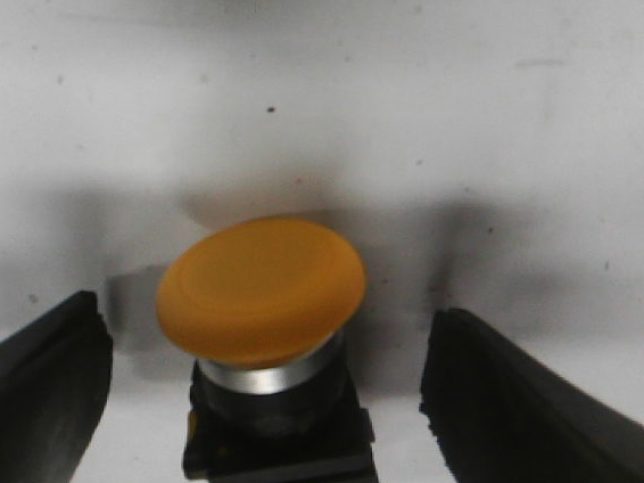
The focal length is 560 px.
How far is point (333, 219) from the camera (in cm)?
11.6
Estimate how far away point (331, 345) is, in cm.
9.9
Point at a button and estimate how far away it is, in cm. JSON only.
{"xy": [258, 294], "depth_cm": 9.2}
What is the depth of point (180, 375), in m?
0.129
